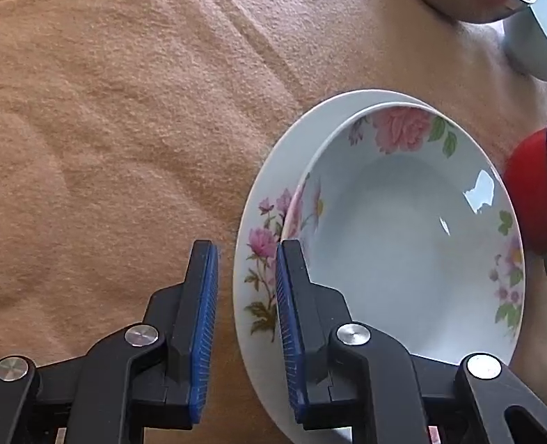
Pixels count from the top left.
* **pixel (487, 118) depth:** 31 centimeters
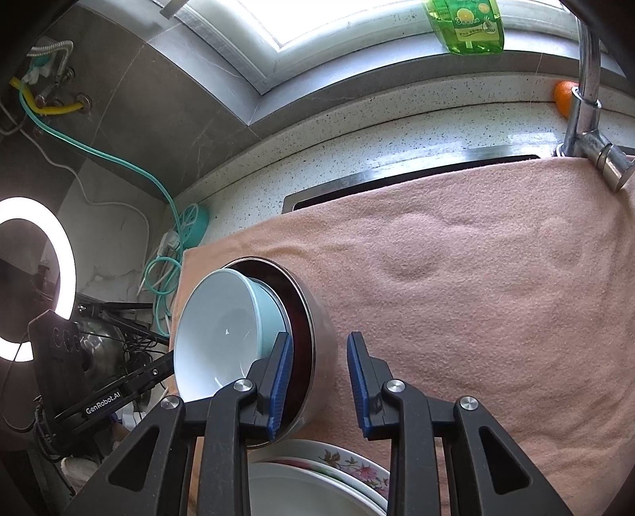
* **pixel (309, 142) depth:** 36 centimeters
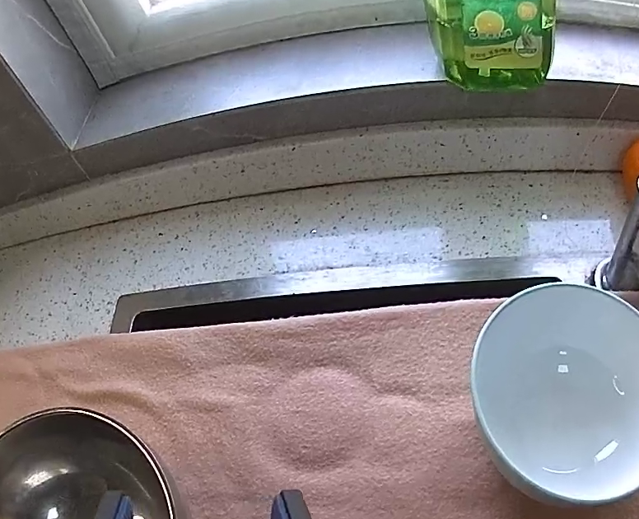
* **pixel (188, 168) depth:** 43 centimeters
